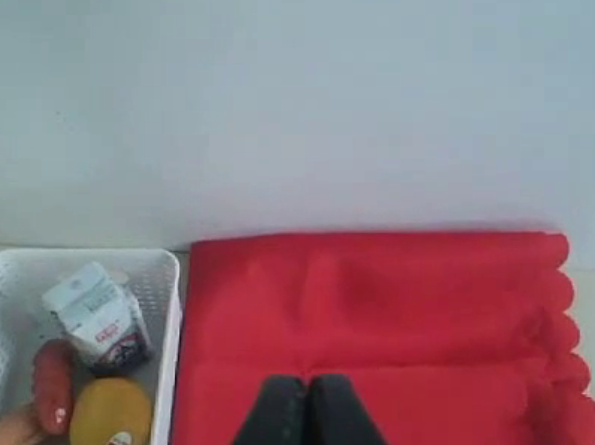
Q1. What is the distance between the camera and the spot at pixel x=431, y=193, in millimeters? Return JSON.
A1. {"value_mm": 562}

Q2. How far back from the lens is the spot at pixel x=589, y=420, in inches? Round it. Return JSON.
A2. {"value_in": 21}

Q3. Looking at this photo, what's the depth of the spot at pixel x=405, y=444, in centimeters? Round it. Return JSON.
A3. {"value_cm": 54}

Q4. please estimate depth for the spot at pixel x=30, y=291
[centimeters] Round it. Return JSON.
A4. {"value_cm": 59}

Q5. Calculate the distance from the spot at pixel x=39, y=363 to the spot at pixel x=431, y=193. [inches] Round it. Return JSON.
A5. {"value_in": 13}

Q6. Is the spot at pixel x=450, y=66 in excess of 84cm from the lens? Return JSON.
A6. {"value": false}

